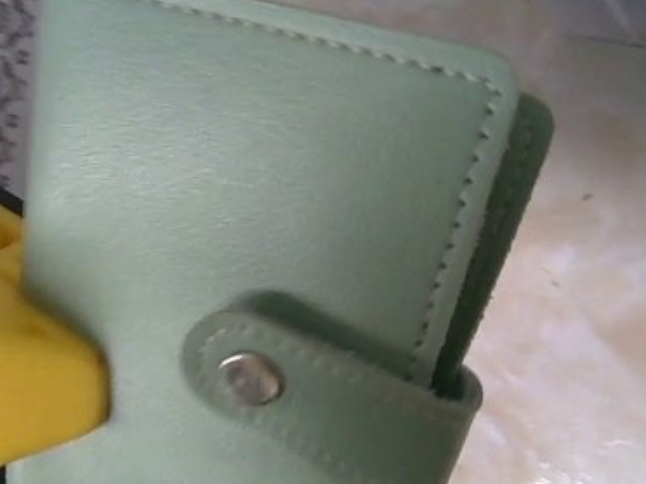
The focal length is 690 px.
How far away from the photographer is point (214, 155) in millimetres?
101

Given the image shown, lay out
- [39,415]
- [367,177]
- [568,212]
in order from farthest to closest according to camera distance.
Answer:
[568,212]
[39,415]
[367,177]

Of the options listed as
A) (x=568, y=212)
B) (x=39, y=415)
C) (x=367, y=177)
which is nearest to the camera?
(x=367, y=177)

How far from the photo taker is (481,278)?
0.096 meters

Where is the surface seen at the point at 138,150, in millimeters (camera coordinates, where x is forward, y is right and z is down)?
(105, -28, -14)

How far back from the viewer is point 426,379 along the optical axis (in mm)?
97

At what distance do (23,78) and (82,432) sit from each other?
0.605m

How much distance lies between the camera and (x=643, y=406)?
0.216 meters

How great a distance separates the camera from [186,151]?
0.336 ft

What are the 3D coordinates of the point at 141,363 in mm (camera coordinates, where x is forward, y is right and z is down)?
(117, -31, 21)

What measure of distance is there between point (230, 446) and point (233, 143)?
5.1cm

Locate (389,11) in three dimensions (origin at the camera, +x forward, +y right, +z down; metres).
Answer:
(0.324, 0.031, -0.108)

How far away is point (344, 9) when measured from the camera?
34.9 cm

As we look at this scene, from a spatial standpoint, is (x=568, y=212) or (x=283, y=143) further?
(x=568, y=212)

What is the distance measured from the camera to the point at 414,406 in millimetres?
94

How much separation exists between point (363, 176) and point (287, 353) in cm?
2.8

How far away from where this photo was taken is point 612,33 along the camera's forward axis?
238 millimetres

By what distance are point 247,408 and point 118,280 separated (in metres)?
0.031

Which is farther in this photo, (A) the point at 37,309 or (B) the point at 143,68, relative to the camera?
(A) the point at 37,309

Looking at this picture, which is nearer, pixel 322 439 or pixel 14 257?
pixel 322 439

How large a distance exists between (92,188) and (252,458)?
0.052 metres

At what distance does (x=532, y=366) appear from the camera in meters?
0.248
